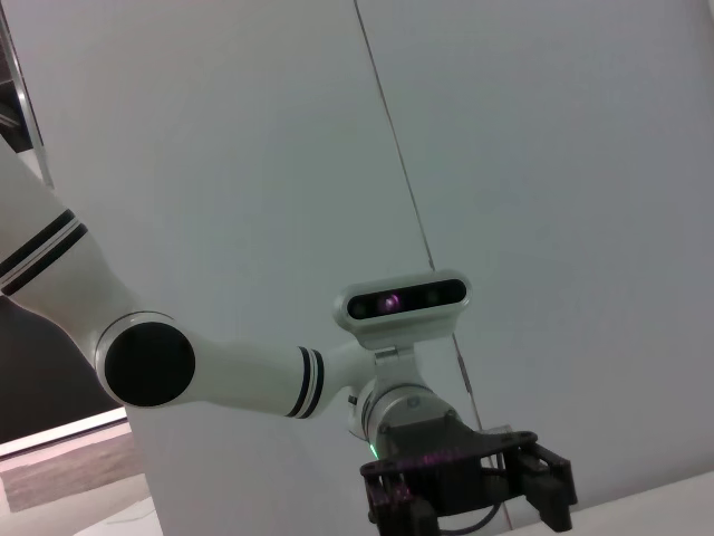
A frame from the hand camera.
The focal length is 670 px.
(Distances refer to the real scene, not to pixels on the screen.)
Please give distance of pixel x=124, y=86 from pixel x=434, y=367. 0.480 meters
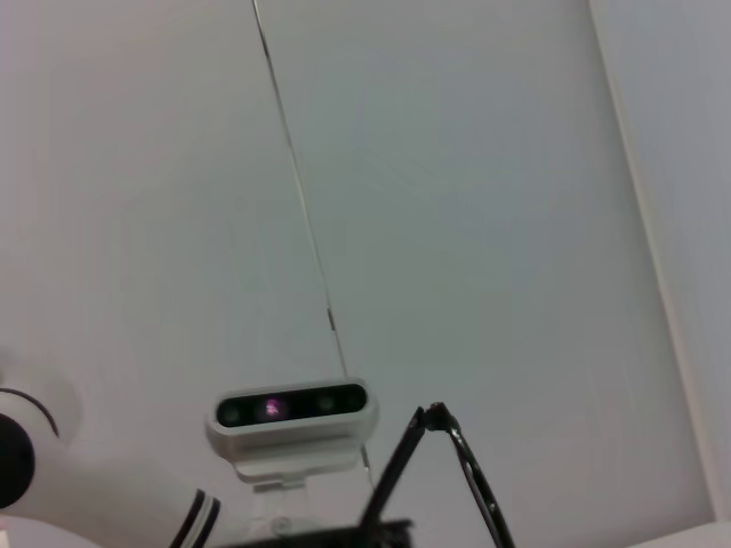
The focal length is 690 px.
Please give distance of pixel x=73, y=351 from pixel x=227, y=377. 0.164 meters
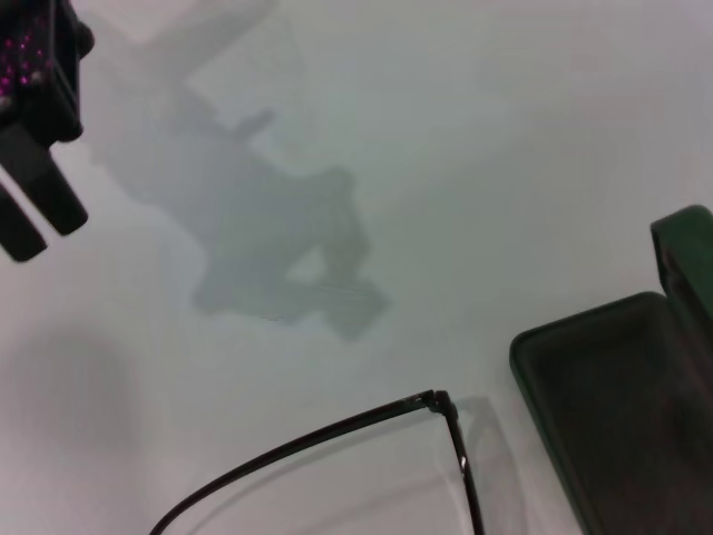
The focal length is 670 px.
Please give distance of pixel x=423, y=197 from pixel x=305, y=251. 0.062 meters
